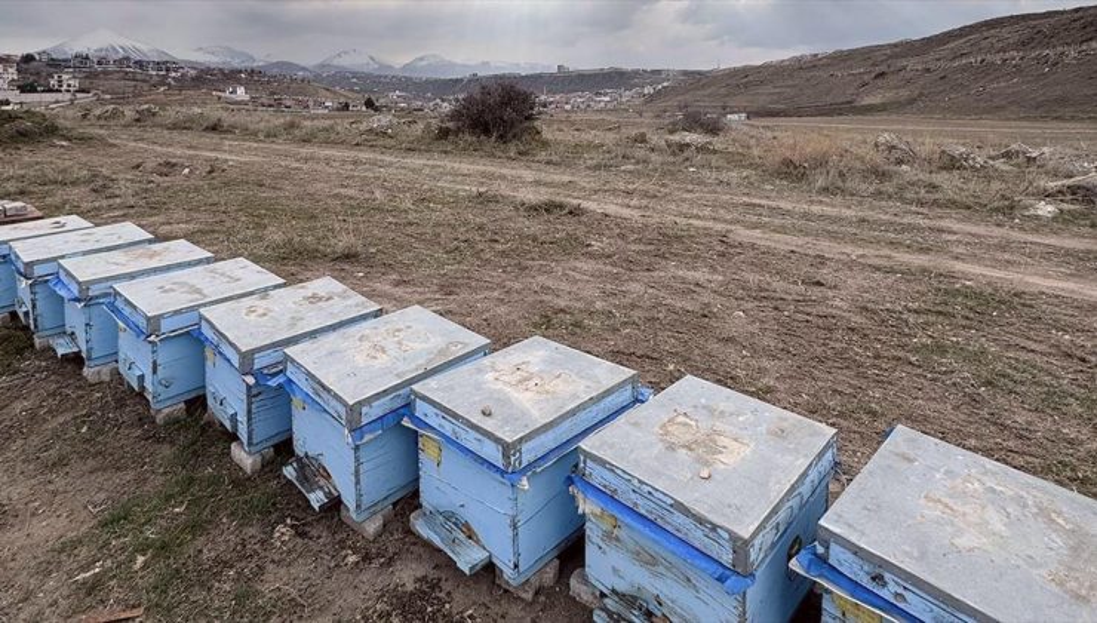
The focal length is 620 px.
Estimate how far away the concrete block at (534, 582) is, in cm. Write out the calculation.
Endpoints: (494, 581), (560, 567)
Actual span ≈ 27.4 cm
Span in the image = √((560 − 494)² + (581 − 567)²) = 67 px
Distance = focal length × actual span / span in the image = 620 × 27.4 / 67 = 253.6 cm
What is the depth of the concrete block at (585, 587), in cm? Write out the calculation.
Endpoints: (571, 573), (596, 608)
Actual span ≈ 16.6 cm
Span in the image = √((596 − 571)² + (608 − 573)²) = 43 px
Distance = focal length × actual span / span in the image = 620 × 16.6 / 43 = 239.3 cm
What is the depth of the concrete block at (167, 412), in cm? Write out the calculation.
Endpoints: (153, 418), (186, 408)
Actual span ≈ 20.8 cm
Span in the image = √((186 − 153)² + (418 − 408)²) = 34 px
Distance = focal length × actual span / span in the image = 620 × 20.8 / 34 = 379.3 cm
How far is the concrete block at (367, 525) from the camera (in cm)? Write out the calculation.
Endpoints: (339, 515), (393, 516)
Actual span ≈ 24.5 cm
Span in the image = √((393 − 339)² + (516 − 515)²) = 54 px
Distance = focal length × actual span / span in the image = 620 × 24.5 / 54 = 281.3 cm
